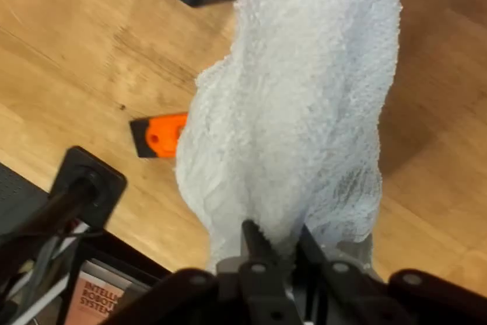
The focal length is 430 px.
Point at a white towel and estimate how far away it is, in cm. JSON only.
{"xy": [280, 144], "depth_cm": 14.8}
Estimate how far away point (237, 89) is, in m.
0.168
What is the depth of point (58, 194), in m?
0.457
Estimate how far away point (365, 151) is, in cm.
16.8
